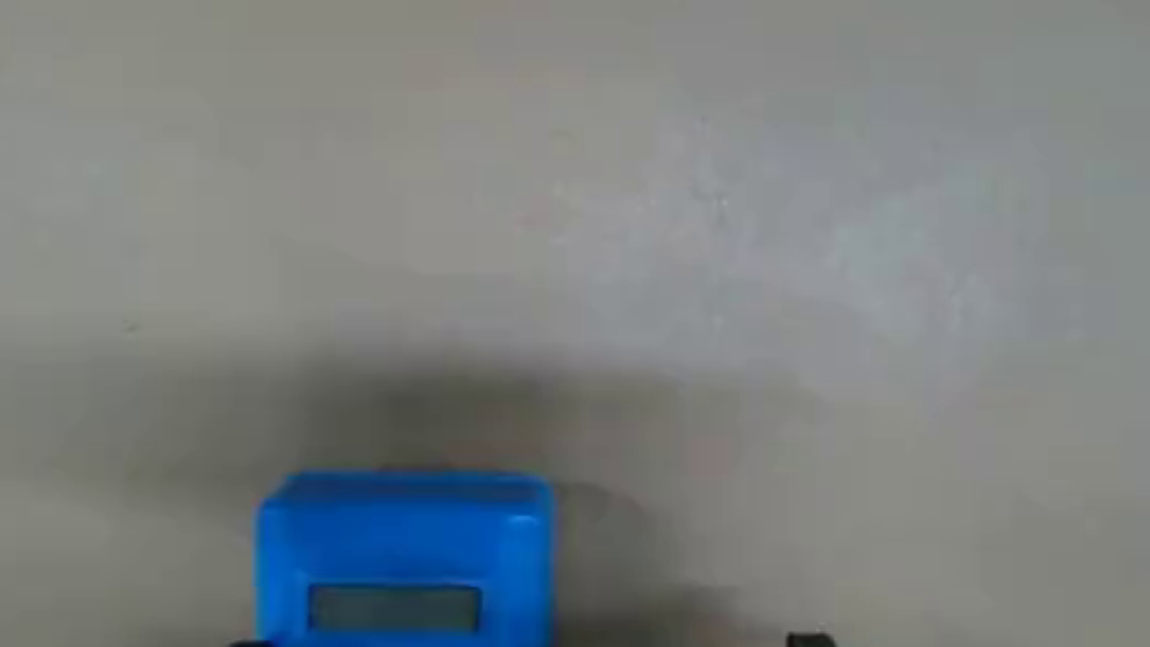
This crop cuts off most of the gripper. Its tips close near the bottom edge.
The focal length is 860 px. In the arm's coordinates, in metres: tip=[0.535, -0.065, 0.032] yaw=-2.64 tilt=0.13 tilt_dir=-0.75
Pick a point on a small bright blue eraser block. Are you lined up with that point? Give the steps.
Small bright blue eraser block: at (403, 581)
Spot straight below the gripper: (540, 643)
Offset right in the image ≈ -0.024 m
Offset up in the image ≈ 0.013 m
Image right, in the arm's axes = (cos(yaw), sin(yaw)) = (cos(-2.64), sin(-2.64)) = (-0.877, -0.481)
Image up, in the arm's axes = (-sin(yaw), cos(yaw)) = (0.481, -0.877)
Move = offset right * image right + offset up * image up = -0.024 * (-0.877, -0.481) + 0.013 * (0.481, -0.877) = (0.027, 0.000) m
Goal = tip + move = (0.535, -0.065) + (0.027, 0.000) = (0.562, -0.065) m
Distance to move = sqrt(0.027^2 + 0.000^2) = 0.027 m
Lined up (within 0.02 m)? 0.027 >= 0.02, so no
